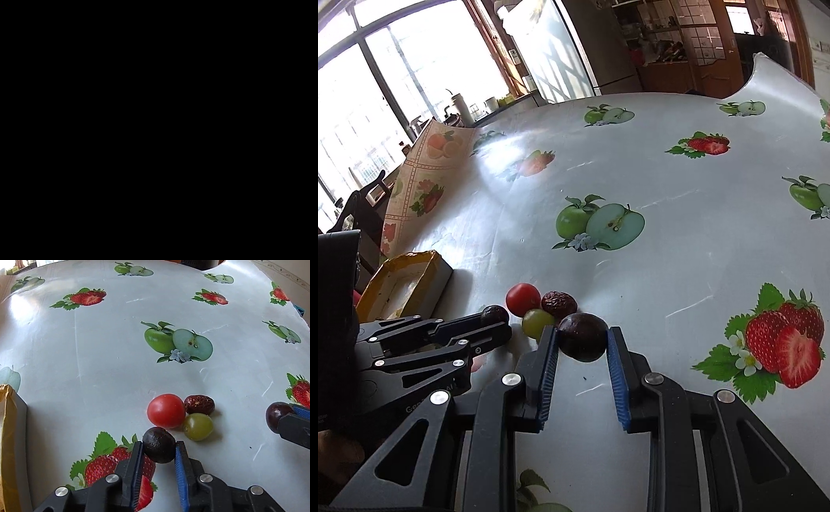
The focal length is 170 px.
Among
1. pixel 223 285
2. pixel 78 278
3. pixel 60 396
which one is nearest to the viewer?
pixel 60 396

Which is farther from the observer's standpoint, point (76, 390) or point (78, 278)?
point (78, 278)

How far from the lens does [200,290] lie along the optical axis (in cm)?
30.6

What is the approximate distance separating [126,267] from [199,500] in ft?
1.368

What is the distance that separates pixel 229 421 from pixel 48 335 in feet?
0.750

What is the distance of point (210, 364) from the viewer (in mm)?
186

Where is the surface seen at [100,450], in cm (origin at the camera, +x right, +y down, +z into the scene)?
(-4.4, 5.1, 12.2)

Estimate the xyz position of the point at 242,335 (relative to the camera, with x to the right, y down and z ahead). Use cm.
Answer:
(13.2, -8.1, 22.6)

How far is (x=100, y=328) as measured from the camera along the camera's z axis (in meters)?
0.192

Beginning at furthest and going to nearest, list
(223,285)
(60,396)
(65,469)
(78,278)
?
(223,285) → (78,278) → (60,396) → (65,469)

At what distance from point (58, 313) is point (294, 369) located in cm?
35.2

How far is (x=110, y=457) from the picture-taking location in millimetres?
120

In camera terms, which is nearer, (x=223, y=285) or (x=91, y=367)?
(x=91, y=367)

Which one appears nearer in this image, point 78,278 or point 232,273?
point 78,278

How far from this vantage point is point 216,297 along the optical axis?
0.985 feet

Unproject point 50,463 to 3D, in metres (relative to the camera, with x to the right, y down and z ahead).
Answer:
(-0.088, 0.062, 0.110)

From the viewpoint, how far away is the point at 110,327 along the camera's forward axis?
196mm

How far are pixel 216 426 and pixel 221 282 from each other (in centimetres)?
40.6

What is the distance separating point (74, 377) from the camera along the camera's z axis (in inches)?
6.09

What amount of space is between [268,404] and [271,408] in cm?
5.4

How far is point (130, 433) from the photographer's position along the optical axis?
0.133m

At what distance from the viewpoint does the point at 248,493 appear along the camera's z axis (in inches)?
2.27

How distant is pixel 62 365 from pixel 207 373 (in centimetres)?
15.6
